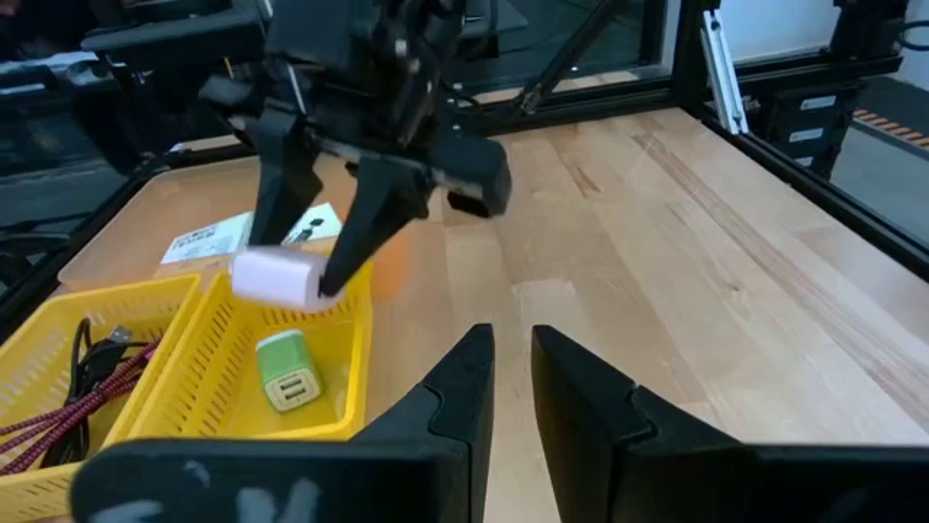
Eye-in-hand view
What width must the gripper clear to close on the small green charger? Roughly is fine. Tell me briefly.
A gripper closing on the small green charger needs an opening of about 0.03m.
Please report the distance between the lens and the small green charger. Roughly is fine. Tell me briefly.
The distance from the camera to the small green charger is 0.28m.
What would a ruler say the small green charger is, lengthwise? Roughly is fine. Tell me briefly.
In real life, the small green charger is about 0.05m long.
